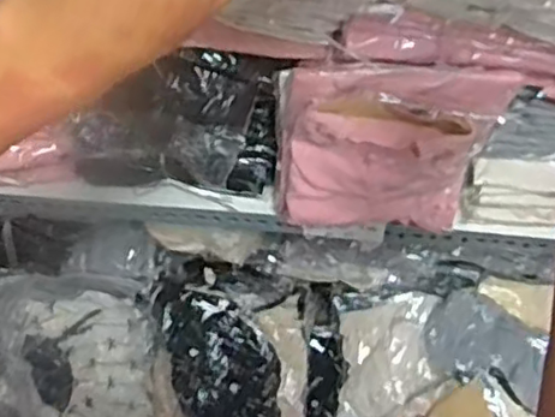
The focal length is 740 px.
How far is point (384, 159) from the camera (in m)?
0.782
